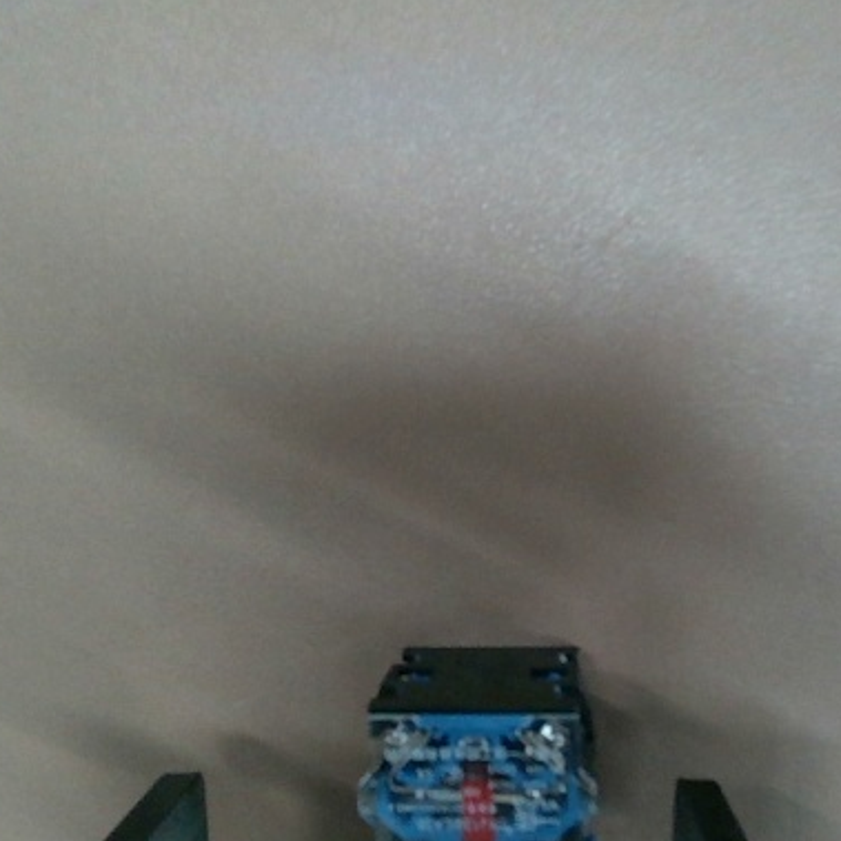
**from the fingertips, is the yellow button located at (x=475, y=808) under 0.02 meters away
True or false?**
False.

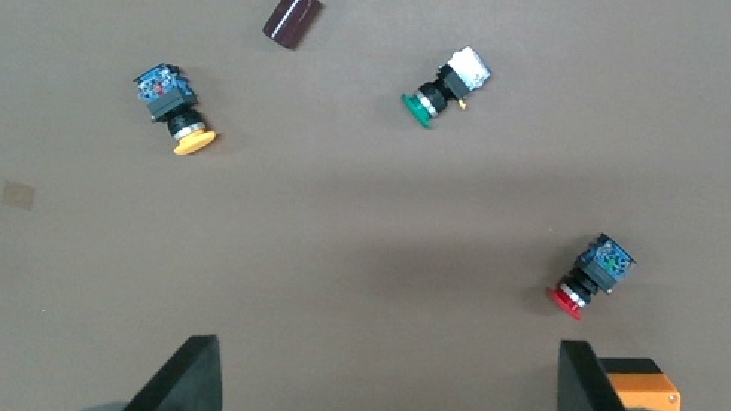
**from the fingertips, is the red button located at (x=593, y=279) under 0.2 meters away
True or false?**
False.

